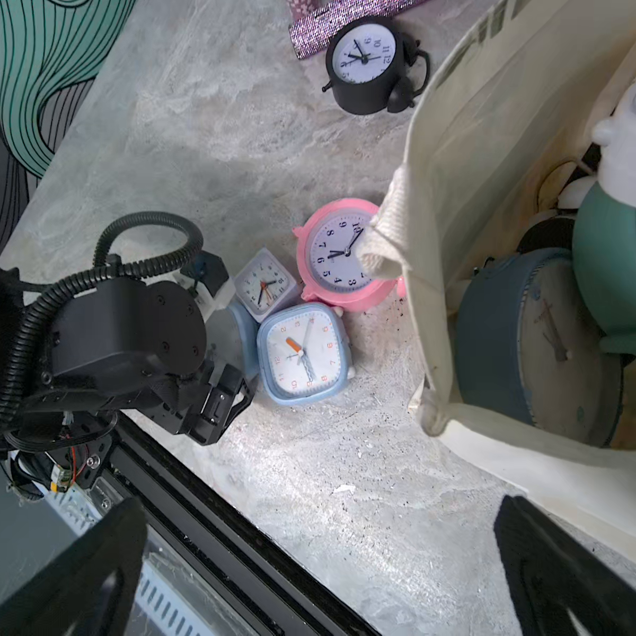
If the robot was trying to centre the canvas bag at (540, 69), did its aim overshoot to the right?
no

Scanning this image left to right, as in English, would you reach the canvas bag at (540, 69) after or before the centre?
after

